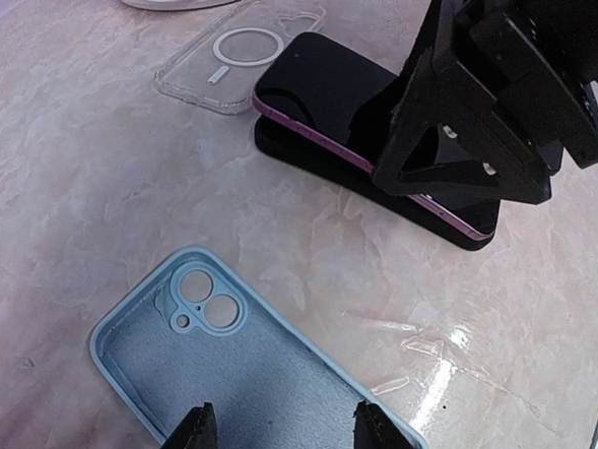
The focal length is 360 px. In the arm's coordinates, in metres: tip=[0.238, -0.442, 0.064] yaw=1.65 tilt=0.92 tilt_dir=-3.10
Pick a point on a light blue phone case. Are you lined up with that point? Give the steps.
Light blue phone case: pixel (284, 401)
Where the gripper would land if it went straight down: (277, 418)
Error right in the picture ≈ 0.004 m
Error up in the picture ≈ 0.008 m
Picture right, in the arm's axes = (cos(yaw), sin(yaw)) = (cos(1.65), sin(1.65)) = (-0.079, 0.997)
Picture up, in the arm's axes = (-sin(yaw), cos(yaw)) = (-0.997, -0.079)
Move = error right · picture right + error up · picture up = 0.004 · (-0.079, 0.997) + 0.008 · (-0.997, -0.079) = (-0.008, 0.003) m
Goal = tip + move = (0.238, -0.442) + (-0.008, 0.003) = (0.230, -0.439) m
Distance to move = √((-0.008)² + 0.003²) = 0.009 m
Lined up (within 0.02 m)? 0.009 < 0.02, so yes
